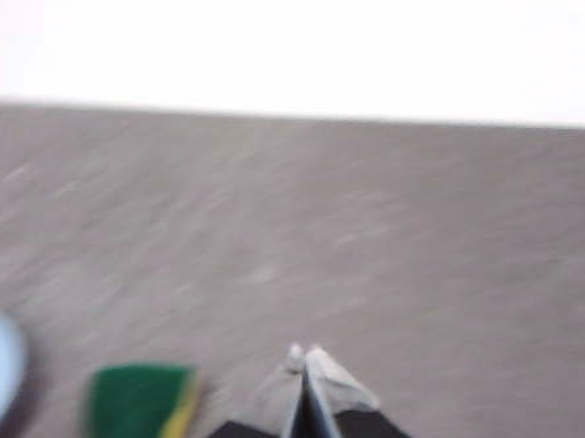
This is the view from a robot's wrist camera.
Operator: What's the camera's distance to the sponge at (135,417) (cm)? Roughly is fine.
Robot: about 37 centimeters
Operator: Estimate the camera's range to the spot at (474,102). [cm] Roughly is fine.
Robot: about 76 centimeters
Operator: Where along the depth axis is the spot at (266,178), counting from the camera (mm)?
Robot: about 680 millimeters
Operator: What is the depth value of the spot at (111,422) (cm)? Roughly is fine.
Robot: about 37 centimeters
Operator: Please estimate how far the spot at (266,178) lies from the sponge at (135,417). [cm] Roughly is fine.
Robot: about 36 centimeters
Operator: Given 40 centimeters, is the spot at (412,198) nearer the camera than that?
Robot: no
